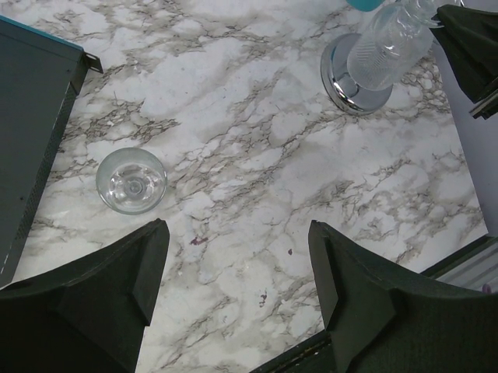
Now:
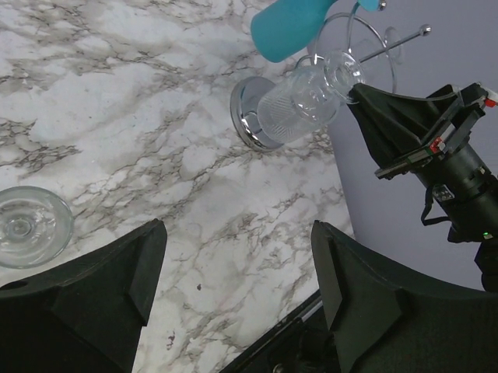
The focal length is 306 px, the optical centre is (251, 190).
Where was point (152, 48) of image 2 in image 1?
[239, 21]
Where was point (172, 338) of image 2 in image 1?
[264, 297]
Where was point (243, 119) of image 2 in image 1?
[336, 82]
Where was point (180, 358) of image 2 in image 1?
[272, 317]
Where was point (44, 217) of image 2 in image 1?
[152, 181]
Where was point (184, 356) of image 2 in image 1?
[276, 315]
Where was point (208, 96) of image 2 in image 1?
[297, 62]
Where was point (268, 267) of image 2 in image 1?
[366, 238]
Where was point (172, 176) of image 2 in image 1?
[261, 144]
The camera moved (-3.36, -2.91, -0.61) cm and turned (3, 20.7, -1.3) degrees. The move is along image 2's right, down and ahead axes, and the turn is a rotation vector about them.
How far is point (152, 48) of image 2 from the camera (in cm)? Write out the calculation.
In image 1: (239, 21)
Lens distortion: small
With the camera's turn undone = (239, 21) rotated by (-3, -20.7, 1.3) degrees = (128, 27)
Parallax in x = 128 − 152 = -24 px
Pixels from centre = 128 − 251 = -123 px
Depth = (focal length × move right − pixels from centre × move ahead) / parallax = (306 × (-3.36) − (-123) × (-0.61)) / (-24) = (-1028.16 − 75.03) / (-24) = -1103.19 / (-24) = 46.0 cm
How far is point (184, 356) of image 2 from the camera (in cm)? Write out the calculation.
In image 1: (276, 315)
Lens distortion: small
With the camera's turn undone = (276, 315) rotated by (-3, -20.7, 1.3) degrees = (159, 339)
Parallax in x = 159 − 184 = -25 px
Pixels from centre = 159 − 251 = -92 px
Depth = (focal length × move right − pixels from centre × move ahead) / parallax = (306 × (-3.36) − (-92) × (-0.61)) / (-25) = (-1028.16 − 56.12) / (-25) = -1084.28 / (-25) = 43.4 cm
